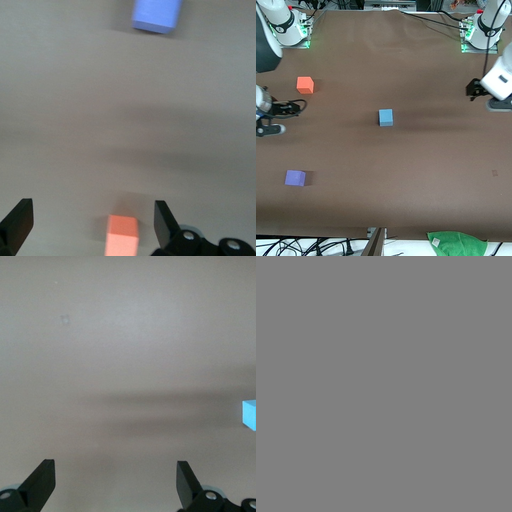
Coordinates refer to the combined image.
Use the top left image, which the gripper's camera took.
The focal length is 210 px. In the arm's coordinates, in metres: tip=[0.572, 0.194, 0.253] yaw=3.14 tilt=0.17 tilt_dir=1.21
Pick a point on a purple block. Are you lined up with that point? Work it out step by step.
Purple block: pixel (157, 14)
Spot straight below the gripper: (109, 124)
Gap right in the picture ≈ 0.073 m
Gap up in the picture ≈ 0.180 m
Picture right, in the arm's axes = (cos(yaw), sin(yaw)) = (cos(3.14), sin(3.14)) = (-1.000, 0.002)
Picture up, in the arm's axes = (-sin(yaw), cos(yaw)) = (-0.002, -1.000)
Move = gap right × picture right + gap up × picture up = 0.073 × (-1.000, 0.002) + 0.180 × (-0.002, -1.000) = (-0.073, -0.180) m
Target = tip + move = (0.572, 0.194) + (-0.073, -0.180) = (0.499, 0.014) m
Length of the move = √((-0.073)² + (-0.180)²) = 0.194 m
Lined up (within 0.02 m)? 0.194 ≥ 0.02, so no
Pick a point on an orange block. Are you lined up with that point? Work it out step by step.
Orange block: pixel (121, 234)
Spot straight below the gripper: (109, 124)
Gap right in the picture ≈ 0.024 m
Gap up in the picture ≈ -0.220 m
Picture right, in the arm's axes = (cos(yaw), sin(yaw)) = (cos(3.14), sin(3.14)) = (-1.000, 0.002)
Picture up, in the arm's axes = (-sin(yaw), cos(yaw)) = (-0.002, -1.000)
Move = gap right × picture right + gap up × picture up = 0.024 × (-1.000, 0.002) + (-0.220) × (-0.002, -1.000) = (-0.024, 0.220) m
Target = tip + move = (0.572, 0.194) + (-0.024, 0.220) = (0.548, 0.414) m
Length of the move = √((-0.024)² + 0.220²) = 0.221 m
Lined up (within 0.02 m)? 0.221 ≥ 0.02, so no
